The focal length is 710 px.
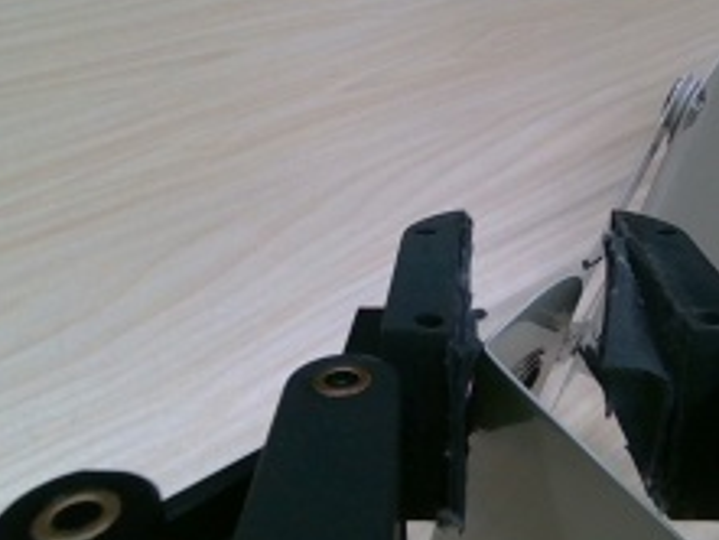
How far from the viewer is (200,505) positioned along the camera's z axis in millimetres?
69

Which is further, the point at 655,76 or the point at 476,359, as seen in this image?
the point at 655,76

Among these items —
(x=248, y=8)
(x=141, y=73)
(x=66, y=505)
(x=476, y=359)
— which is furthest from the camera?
(x=248, y=8)

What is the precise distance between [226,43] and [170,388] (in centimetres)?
20.9

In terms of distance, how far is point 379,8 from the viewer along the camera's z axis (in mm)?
422

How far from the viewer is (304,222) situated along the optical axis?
315mm

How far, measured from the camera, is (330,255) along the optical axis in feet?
0.999

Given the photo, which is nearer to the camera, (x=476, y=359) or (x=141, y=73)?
(x=476, y=359)

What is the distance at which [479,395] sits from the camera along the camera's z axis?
3.56 inches

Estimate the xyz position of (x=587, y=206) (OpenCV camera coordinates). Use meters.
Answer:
(0.109, -0.030, 0.325)

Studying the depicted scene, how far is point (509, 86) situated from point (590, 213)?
99 millimetres

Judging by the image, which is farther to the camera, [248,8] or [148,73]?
[248,8]

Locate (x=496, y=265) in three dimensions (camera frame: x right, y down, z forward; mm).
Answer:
(60, -2, 302)

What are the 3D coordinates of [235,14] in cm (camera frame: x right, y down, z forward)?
(-6.9, -14.6, 41.2)

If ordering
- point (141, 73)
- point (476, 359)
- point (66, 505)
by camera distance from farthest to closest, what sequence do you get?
point (141, 73)
point (476, 359)
point (66, 505)

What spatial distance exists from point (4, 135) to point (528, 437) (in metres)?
0.326

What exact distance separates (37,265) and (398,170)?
15.4 cm

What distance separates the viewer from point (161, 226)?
1.028 feet

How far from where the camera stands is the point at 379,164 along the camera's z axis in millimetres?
339

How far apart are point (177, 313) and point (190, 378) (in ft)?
0.098

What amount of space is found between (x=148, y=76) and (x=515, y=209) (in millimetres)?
199

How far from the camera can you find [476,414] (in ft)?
0.301

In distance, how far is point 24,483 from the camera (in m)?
0.247
